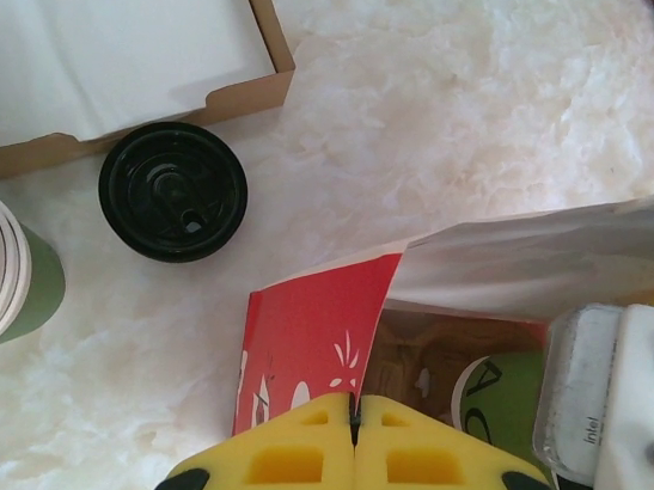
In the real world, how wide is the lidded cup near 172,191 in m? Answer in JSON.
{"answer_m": 0.089}

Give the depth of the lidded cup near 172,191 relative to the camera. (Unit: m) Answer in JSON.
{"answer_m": 0.314}

